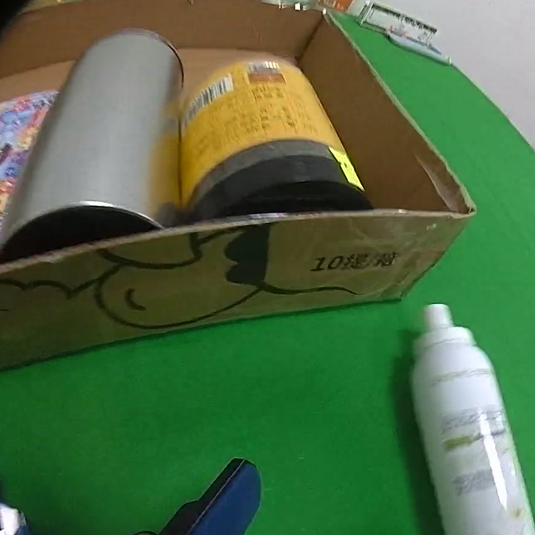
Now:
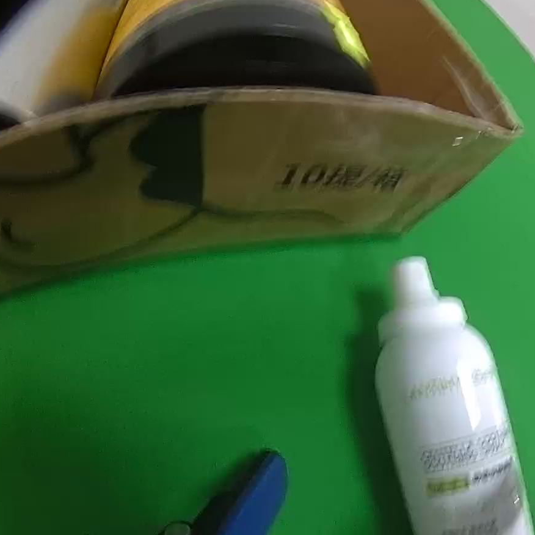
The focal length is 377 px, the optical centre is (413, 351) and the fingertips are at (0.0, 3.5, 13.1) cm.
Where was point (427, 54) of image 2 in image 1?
[405, 152]
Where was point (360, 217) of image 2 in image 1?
[368, 288]
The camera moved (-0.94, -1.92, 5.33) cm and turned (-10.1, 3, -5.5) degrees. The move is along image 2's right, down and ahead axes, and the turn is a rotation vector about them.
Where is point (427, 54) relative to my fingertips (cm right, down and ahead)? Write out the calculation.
Same point in image 1: (405, 152)
Lens distortion: too large to triangulate
Depth by eye ≈ 15.4 cm
Right of the camera ≈ 0.7 cm
Down from the camera ≈ -15.8 cm
Offset = (right, down, depth) - fingertips = (0.7, -15.8, 15.4) - (0.0, 3.5, 13.1) = (0.7, -19.3, 2.3) cm
Between the fingers? no
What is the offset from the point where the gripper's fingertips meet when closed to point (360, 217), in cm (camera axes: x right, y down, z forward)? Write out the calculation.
Same point in image 1: (368, 288)
Lens distortion: small
With the camera's turn undone = (368, 288) rotated by (10.1, -3, 5.5) degrees = (355, 211)
Shift in y = 211 - 217 = -6 px, too small to triangulate
Depth by eye ≈ 14.4 cm
Right of the camera ≈ -2.2 cm
Down from the camera ≈ -5.4 cm
Offset = (right, down, depth) - fingertips = (-2.2, -5.4, 14.4) - (0.0, 3.5, 13.1) = (-2.2, -8.9, 1.3) cm
Between the fingers? no
